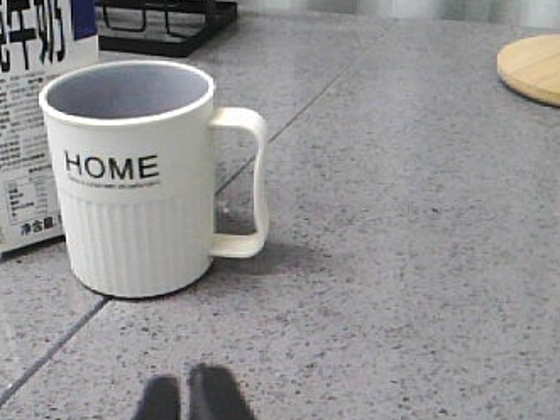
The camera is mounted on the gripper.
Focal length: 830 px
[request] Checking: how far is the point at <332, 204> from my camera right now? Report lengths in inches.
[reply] Approximately 19.2 inches.
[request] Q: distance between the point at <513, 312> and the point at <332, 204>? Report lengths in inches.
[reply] Approximately 5.1 inches.
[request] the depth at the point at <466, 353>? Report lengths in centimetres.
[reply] Approximately 37.1 centimetres.
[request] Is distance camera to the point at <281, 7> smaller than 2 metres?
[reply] Yes.
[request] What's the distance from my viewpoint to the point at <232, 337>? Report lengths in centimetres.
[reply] Approximately 37.9 centimetres.
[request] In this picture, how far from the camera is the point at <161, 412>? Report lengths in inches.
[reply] Approximately 3.9 inches.
